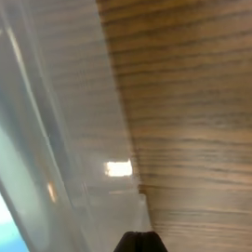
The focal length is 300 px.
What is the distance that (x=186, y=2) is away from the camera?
0.164 meters

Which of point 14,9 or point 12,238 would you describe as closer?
point 14,9

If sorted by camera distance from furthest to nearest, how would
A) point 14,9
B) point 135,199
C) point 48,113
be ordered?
point 135,199 → point 48,113 → point 14,9

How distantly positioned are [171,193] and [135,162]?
3.7 cm

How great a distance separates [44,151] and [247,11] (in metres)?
0.156

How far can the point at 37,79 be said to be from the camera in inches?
7.65

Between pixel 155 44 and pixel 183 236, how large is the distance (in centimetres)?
15.6

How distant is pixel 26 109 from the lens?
20.3cm

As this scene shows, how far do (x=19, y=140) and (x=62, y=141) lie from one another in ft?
0.099

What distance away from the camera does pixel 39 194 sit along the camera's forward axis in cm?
23.2

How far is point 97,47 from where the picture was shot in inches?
7.22

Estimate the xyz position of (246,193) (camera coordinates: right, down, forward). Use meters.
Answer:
(0.087, 0.048, 0.211)

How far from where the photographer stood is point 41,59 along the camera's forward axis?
0.621 feet

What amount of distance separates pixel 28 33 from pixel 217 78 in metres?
0.116

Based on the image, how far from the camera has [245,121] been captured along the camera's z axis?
18.7 centimetres

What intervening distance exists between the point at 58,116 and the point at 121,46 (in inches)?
2.48

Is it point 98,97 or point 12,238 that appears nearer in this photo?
point 98,97

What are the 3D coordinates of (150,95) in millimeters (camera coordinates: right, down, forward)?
(15, -19, 192)

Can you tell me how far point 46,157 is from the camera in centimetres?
21.8

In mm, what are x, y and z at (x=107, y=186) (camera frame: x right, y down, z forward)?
(-14, 46, 227)

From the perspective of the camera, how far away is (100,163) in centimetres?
21.8

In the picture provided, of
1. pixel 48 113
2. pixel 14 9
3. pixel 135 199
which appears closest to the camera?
pixel 14 9

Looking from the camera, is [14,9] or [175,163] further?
[175,163]
